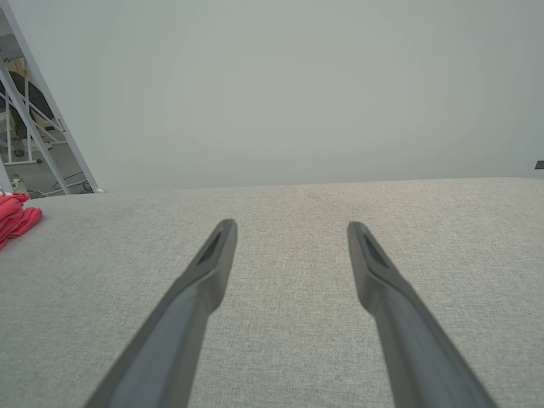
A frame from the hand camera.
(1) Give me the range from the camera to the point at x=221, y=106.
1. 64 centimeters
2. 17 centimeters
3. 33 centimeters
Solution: 1. 64 centimeters
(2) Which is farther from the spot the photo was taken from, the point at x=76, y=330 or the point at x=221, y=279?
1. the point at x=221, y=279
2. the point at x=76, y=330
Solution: 2. the point at x=76, y=330
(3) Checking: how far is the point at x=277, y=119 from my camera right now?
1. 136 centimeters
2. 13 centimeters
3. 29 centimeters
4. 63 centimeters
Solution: 4. 63 centimeters
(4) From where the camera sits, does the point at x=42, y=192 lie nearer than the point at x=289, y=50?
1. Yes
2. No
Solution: 2. No
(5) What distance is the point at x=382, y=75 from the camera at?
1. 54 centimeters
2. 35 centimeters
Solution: 1. 54 centimeters
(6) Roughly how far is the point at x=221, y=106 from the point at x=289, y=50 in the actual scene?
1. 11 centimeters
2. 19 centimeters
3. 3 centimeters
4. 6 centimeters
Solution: 2. 19 centimeters
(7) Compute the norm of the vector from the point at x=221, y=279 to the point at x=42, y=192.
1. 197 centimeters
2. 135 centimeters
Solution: 1. 197 centimeters
